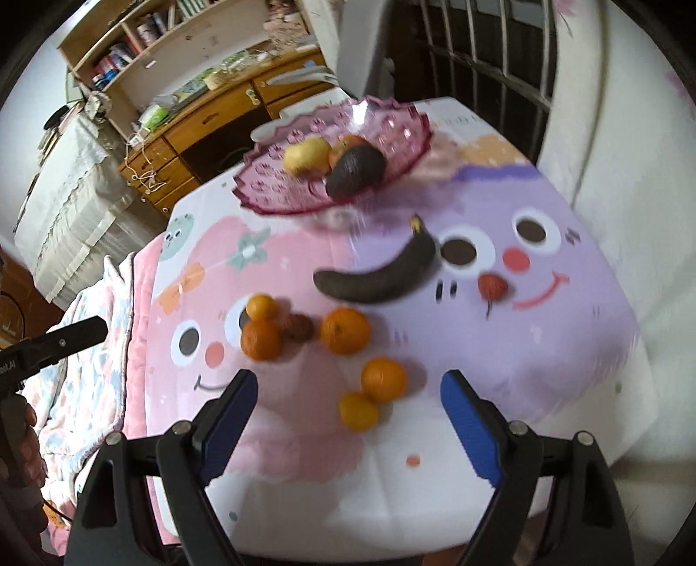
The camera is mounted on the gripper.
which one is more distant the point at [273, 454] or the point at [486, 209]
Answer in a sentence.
It would be the point at [486, 209].
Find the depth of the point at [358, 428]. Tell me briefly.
Somewhere near 20.1 cm.
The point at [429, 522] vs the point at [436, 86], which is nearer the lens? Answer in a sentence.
The closer one is the point at [429, 522].
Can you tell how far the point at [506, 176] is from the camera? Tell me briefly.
Roughly 29.3 cm from the viewpoint.
